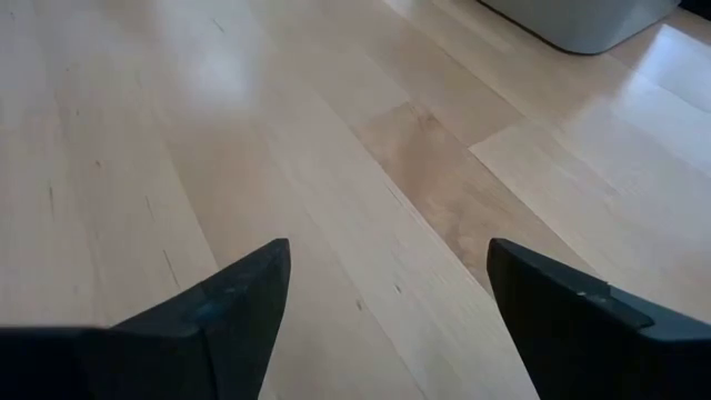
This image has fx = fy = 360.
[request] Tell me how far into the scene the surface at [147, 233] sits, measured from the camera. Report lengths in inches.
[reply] 6.9
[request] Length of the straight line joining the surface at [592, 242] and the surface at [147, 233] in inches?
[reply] 8.5
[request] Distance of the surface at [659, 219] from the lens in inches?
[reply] 7.1
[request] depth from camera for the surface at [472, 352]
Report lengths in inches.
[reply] 5.7
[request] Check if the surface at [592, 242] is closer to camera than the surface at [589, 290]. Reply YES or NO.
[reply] NO
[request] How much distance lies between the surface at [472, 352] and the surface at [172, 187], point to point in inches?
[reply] 6.5
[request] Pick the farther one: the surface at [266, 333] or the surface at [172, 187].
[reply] surface at [172, 187]
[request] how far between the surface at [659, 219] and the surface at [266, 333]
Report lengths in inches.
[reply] 7.8
